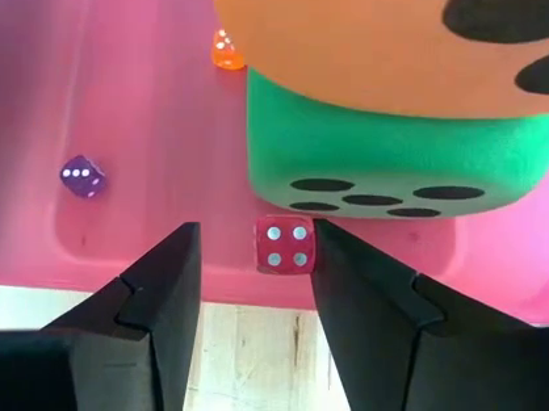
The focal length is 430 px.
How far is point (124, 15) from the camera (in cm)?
20.6
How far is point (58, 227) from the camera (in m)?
0.18
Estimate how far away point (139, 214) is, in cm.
18.2
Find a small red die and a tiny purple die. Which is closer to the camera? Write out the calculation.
Small red die: pixel (284, 233), depth ~ 10.5 cm
Tiny purple die: pixel (83, 176), depth ~ 17.8 cm
Compare the depths: 10.5 < 17.8
Answer: small red die
